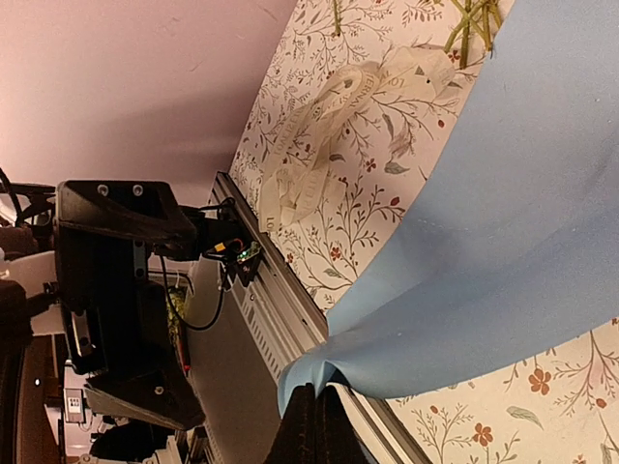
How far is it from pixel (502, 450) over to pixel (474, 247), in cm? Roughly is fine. The segment joining pixel (502, 450) and pixel (474, 247) has a length of 16cm.
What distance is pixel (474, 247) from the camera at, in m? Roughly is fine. The depth of pixel (474, 247) is 0.23m.
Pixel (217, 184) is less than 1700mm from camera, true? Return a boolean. true
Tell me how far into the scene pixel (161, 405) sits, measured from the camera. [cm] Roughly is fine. Pixel (161, 405) has a depth from the camera of 14cm.
